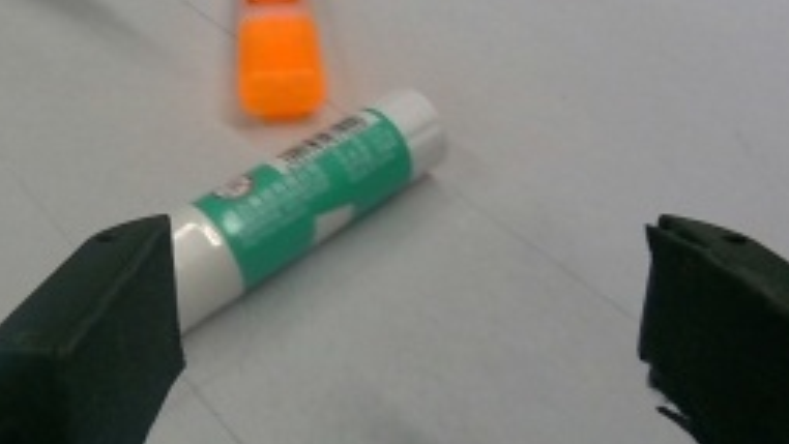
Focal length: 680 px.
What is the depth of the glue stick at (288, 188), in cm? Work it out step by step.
Real size ≈ 2.3 cm
Endpoints: (271, 161), (321, 239)
Size in pixels = sqrt((321 - 271)^2 + (239 - 161)^2) = 93 px
Distance = focal length * real size / size in pixels = 680 * 2.3 / 93 = 16.8 cm
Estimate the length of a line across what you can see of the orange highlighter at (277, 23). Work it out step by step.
Real size ≈ 2.5 cm
Endpoints: (240, 23), (315, 23)
Size in pixels = 315 - 240 = 75 px
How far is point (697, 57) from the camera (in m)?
0.24
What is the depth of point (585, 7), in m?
0.26
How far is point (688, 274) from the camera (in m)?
0.09
